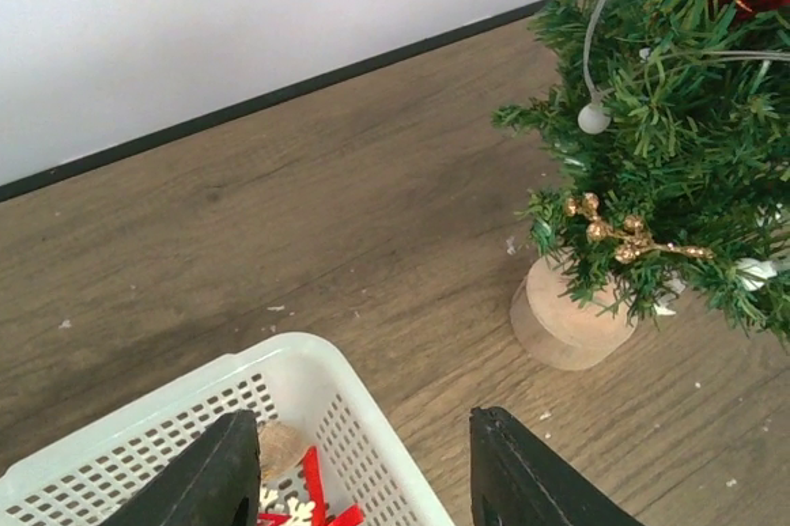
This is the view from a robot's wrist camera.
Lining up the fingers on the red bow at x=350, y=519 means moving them 8 millimeters left and 259 millimeters down.
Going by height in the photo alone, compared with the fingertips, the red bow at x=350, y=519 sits lower.
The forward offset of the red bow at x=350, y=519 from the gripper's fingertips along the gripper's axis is 185 millimeters.
